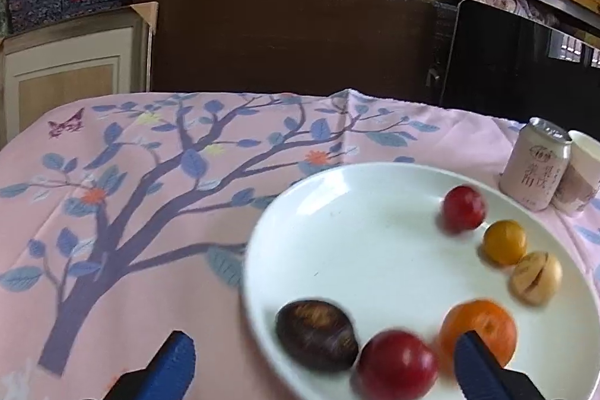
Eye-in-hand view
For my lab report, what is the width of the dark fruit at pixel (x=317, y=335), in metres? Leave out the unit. 0.041
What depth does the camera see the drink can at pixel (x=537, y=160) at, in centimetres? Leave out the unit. 32.8
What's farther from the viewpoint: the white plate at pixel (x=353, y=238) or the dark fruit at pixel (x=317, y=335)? white plate
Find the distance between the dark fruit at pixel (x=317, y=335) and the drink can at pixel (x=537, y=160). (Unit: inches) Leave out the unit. 11.8
